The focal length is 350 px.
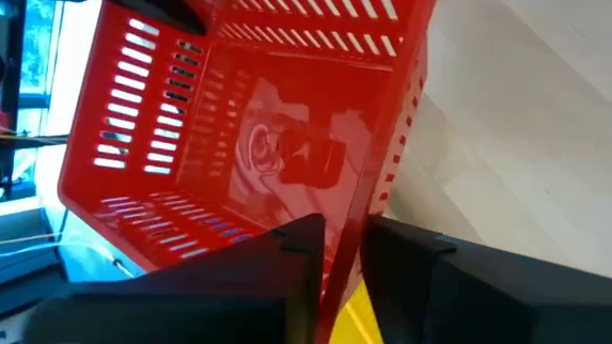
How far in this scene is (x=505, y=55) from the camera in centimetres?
29.2

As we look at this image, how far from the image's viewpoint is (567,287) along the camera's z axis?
0.169 ft

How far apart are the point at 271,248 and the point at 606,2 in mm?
315

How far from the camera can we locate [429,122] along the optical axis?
344 mm

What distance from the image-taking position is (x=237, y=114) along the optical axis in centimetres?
20.5

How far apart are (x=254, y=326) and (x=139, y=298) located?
0.012m

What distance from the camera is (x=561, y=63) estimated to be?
0.878ft

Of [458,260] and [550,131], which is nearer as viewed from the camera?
[458,260]

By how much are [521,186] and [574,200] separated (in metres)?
0.038

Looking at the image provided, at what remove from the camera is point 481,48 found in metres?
0.303

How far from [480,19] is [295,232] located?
1.002 feet

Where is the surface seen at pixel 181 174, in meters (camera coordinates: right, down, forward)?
(-0.078, 0.002, 0.216)

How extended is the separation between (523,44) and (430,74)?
0.263ft

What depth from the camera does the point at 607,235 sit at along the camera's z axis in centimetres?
26.7

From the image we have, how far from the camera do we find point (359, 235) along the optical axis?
0.095 m

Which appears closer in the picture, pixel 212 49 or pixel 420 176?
pixel 212 49

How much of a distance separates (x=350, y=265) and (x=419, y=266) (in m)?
0.028

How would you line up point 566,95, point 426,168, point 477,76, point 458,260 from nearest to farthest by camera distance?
point 458,260 → point 566,95 → point 477,76 → point 426,168

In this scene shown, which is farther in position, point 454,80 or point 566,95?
point 454,80

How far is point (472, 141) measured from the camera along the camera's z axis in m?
0.321

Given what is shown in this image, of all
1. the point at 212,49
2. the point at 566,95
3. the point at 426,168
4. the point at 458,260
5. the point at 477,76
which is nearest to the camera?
the point at 458,260

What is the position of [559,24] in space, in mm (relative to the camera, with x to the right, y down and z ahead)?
(197, -115, 264)

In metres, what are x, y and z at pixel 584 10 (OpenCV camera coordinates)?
(0.208, -0.121, 0.253)
